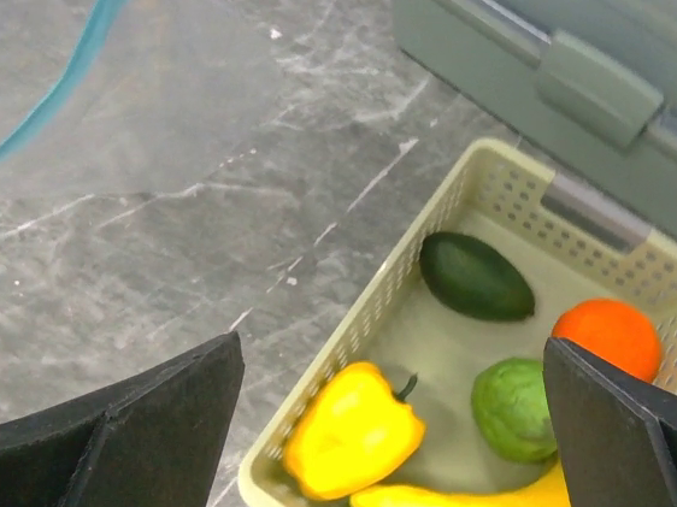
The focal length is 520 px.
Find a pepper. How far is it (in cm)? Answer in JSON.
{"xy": [359, 431], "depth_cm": 32.1}
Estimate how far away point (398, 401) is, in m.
0.33
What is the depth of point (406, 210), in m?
0.46
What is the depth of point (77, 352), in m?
0.39
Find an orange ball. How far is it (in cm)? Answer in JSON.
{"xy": [604, 323], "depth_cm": 36.5}
